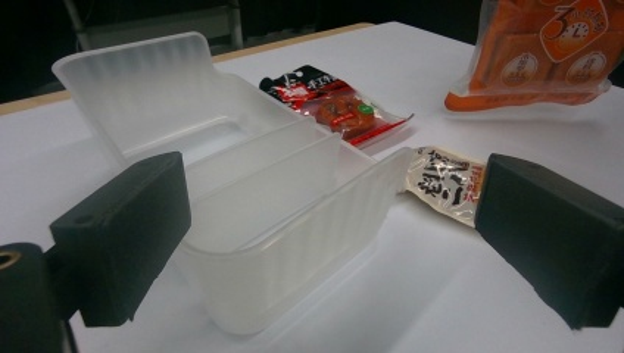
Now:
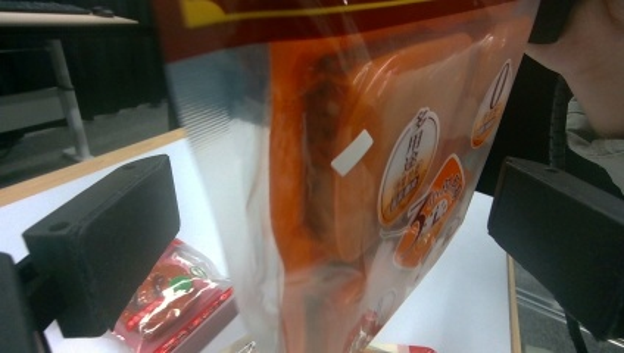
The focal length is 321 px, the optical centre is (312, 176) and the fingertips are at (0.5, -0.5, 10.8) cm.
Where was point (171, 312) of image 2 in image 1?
[361, 122]
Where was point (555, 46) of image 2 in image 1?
out of view
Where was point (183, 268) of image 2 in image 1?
[363, 102]
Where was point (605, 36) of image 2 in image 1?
out of view
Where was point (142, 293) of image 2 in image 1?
[340, 108]
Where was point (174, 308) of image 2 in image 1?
[363, 120]
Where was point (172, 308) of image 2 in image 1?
[362, 120]
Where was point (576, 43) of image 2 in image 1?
out of view
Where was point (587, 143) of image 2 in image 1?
out of view
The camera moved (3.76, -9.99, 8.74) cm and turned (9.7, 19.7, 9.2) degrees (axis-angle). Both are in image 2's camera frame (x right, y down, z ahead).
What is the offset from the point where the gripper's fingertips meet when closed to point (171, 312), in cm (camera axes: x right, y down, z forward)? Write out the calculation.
Match in image 1: (361, 122)
Lens distortion: small
Without the rotation = (361, 122) rotated by (-9.7, -19.7, -9.2) degrees = (245, 179)
Parallax in y = 179 - 312 = -133 px
Pixels from centre = 179 - 176 = 3 px
Depth = (focal length · move down - pixels from centre · move ahead) / parallax = (321 · (-9.99) - 3 · 8.74) / (-133) = (-3206.79 - 26.22) / (-133) = -3233.01 / (-133) = 24.3 cm
Right of the camera = (x - centre x) · depth / focal length = (171 - 312) · 24.3 / 321 = -10.7 cm
Down from the camera = (y - centre y) · depth / focal length = (312 - 176) · 24.3 / 321 = 10.3 cm
Offset = (right, down, depth) - fingertips = (-10.7, 10.3, 24.3) - (0.5, -0.5, 10.8) = (-11.2, 10.8, 13.5) cm
Would closing now pinch that exact spot? no
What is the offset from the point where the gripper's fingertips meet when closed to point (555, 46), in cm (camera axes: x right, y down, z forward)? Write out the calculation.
Match in image 1: out of view, so can't triangulate
Depth ≈ 21.8 cm
Right of the camera ≈ 16.8 cm
Down from the camera ≈ -9.0 cm
Offset = (right, down, depth) - fingertips = (16.8, -9.0, 21.8) - (0.5, -0.5, 10.8) = (16.3, -8.5, 11.0) cm
Would closing now pinch that exact spot? no
